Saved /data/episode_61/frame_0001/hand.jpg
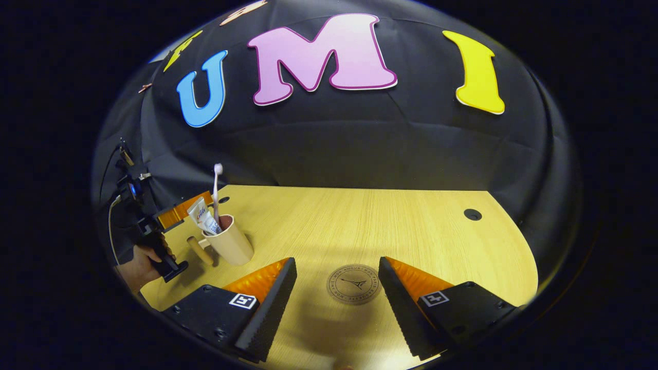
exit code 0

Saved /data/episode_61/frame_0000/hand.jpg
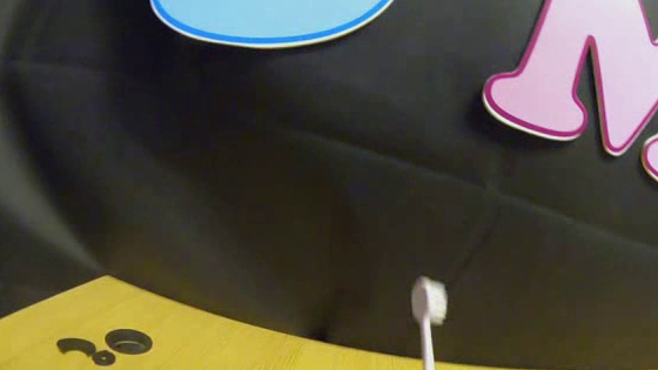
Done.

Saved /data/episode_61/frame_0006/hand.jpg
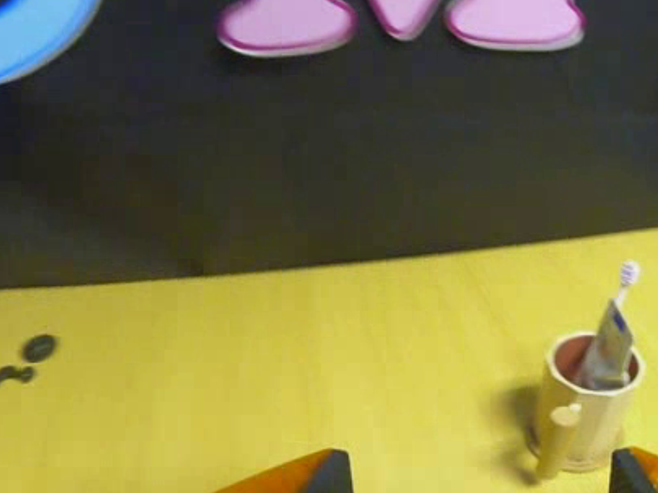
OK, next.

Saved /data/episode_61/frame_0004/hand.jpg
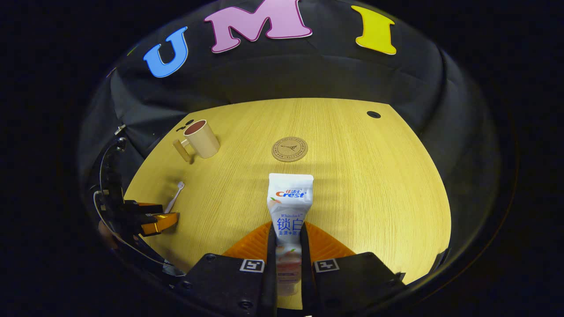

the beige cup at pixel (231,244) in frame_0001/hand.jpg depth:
247 mm
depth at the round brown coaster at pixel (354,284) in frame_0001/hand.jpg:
224 mm
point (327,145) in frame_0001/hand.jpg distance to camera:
431 mm
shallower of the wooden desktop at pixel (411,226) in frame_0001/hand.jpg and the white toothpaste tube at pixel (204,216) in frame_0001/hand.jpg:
the white toothpaste tube
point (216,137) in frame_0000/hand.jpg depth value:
351 mm
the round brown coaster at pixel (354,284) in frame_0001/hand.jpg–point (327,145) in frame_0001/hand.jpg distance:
374 mm
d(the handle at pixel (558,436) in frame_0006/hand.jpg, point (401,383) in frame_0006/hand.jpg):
206 mm
